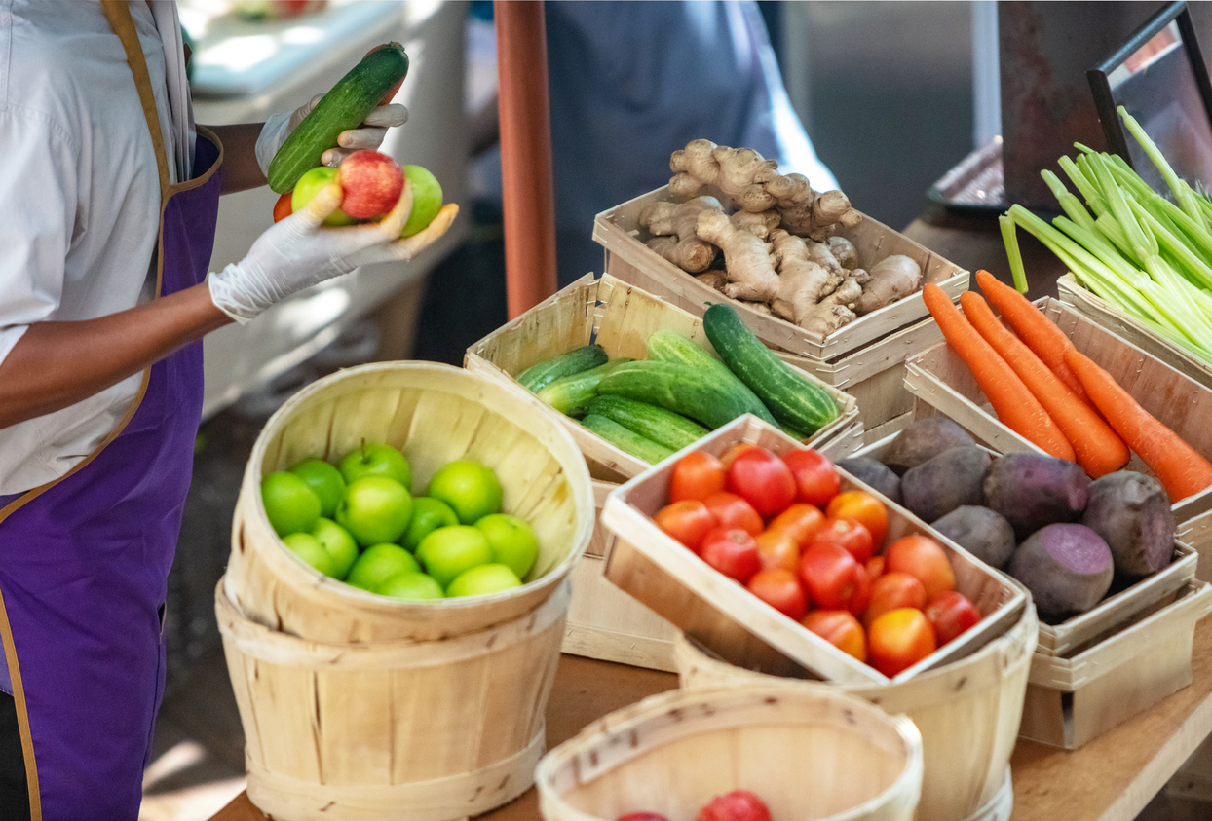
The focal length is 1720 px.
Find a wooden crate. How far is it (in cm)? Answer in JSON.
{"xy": [750, 615], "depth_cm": 145.2}
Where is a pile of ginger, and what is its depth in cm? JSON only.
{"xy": [771, 239], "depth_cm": 230.3}
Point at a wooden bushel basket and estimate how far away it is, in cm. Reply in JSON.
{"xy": [428, 446], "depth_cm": 167.0}
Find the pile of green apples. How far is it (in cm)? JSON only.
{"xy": [398, 526], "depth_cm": 156.5}
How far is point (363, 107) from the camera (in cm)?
187.1
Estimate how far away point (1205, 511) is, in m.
1.824
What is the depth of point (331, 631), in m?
1.438
